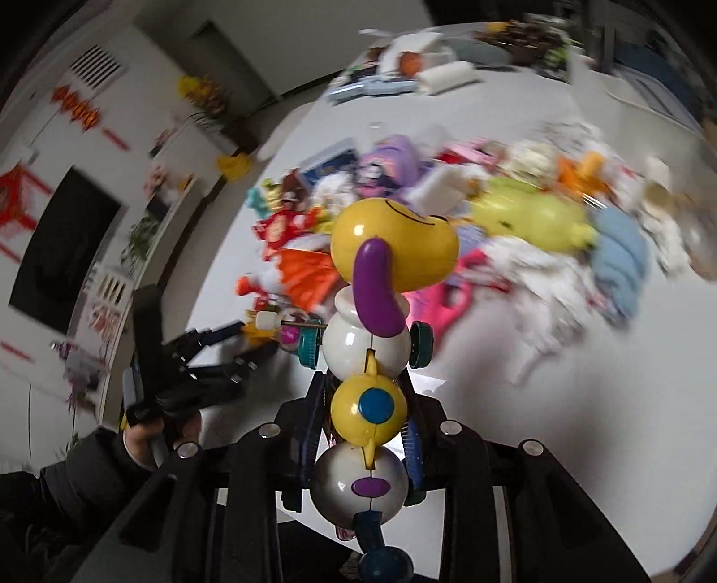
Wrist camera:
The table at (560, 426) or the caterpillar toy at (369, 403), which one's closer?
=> The caterpillar toy.
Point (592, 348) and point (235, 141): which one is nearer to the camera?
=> Point (592, 348).
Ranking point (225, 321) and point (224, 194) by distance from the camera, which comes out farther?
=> Point (224, 194).
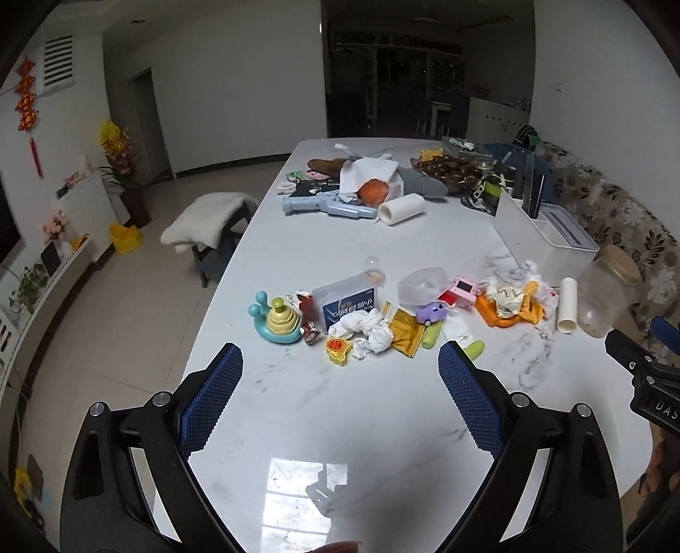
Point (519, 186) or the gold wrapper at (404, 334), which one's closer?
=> The gold wrapper at (404, 334).
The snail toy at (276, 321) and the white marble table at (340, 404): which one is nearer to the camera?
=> The white marble table.
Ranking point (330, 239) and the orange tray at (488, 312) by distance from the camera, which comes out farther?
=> Point (330, 239).
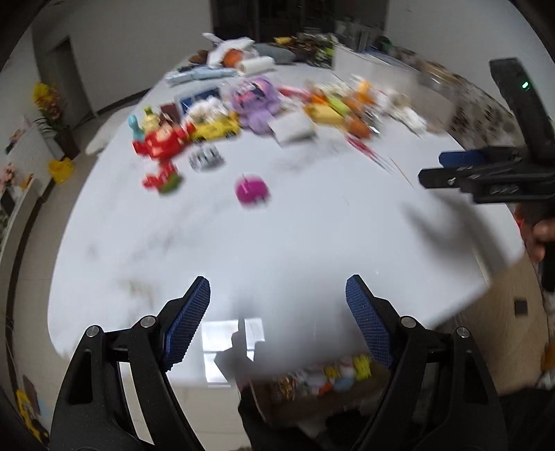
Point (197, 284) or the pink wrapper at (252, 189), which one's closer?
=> Point (197, 284).
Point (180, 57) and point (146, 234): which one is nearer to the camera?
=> Point (146, 234).
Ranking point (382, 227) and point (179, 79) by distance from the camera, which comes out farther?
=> Point (179, 79).
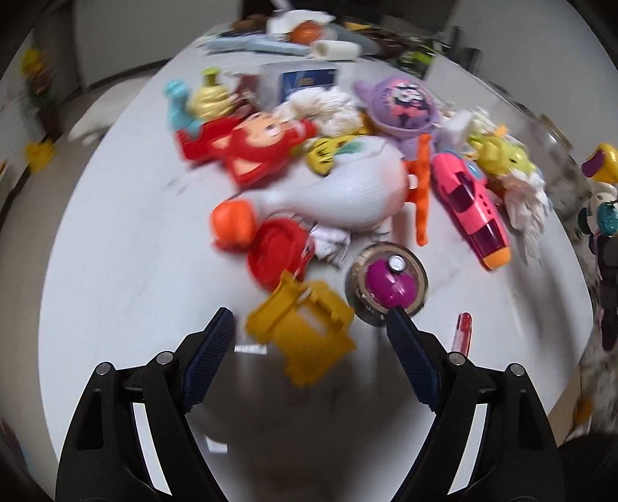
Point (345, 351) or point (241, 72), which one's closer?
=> Point (345, 351).
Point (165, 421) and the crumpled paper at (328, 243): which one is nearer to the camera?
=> Point (165, 421).
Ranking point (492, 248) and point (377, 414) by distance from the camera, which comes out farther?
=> Point (492, 248).
